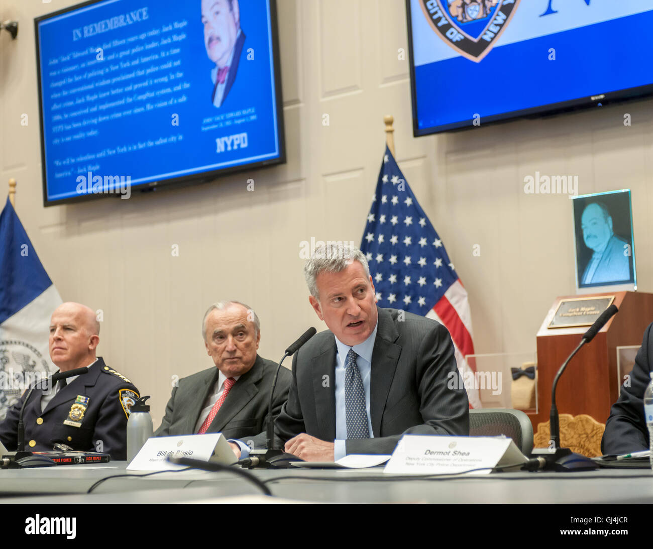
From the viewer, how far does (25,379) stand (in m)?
5.10

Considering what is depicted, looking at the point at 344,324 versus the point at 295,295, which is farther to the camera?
the point at 295,295

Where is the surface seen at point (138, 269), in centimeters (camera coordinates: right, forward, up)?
(-125, 540, 3)

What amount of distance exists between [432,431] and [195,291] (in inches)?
121

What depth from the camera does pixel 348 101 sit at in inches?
182

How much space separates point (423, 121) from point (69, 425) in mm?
2262

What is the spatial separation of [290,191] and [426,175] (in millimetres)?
872

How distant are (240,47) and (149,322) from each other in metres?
1.85

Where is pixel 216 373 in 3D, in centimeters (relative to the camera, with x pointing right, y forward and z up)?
(-49, 366, -45)

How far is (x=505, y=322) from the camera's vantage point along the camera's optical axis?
4.04 meters

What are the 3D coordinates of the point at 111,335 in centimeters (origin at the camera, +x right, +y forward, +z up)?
(-145, 550, -41)

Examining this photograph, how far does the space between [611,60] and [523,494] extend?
3035 millimetres

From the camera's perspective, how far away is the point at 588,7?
369 centimetres

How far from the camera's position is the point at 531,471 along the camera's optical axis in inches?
60.1

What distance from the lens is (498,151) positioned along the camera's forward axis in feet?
13.5

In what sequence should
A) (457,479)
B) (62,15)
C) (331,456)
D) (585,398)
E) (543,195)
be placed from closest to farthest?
(457,479)
(331,456)
(585,398)
(543,195)
(62,15)

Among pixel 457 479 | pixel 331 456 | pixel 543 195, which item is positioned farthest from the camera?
pixel 543 195

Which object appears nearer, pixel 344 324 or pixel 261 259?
pixel 344 324

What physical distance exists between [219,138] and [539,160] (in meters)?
1.97

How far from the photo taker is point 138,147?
5.31 m

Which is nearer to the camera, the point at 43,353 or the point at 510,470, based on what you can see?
the point at 510,470

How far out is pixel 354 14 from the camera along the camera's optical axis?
462cm

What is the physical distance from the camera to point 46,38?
5.78 meters
